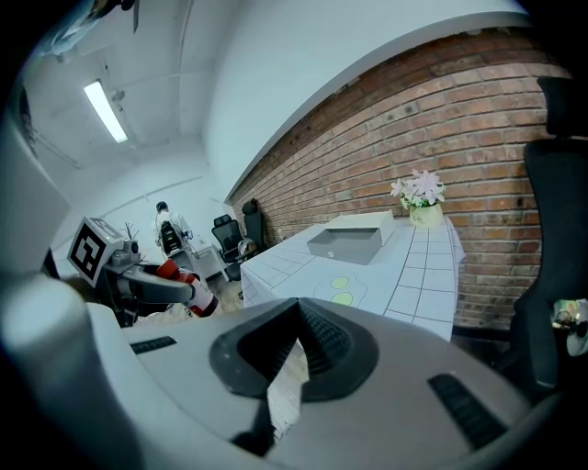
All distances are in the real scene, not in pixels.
Estimate the distance that separates point (383,158) and point (266,235).
Answer: Roughly 5.4ft
Tell me how far it is between point (191,214) and point (197,177).
Answer: Roughly 2.6ft
Estimate how far from the lens point (197,177) is.
Answer: Roughly 8.2ft
How far away from the viewer does point (242,197) sit?
Answer: Roughly 7.0ft
Let me know whether point (204,205) is farther from the camera than 20ft.
Answer: No
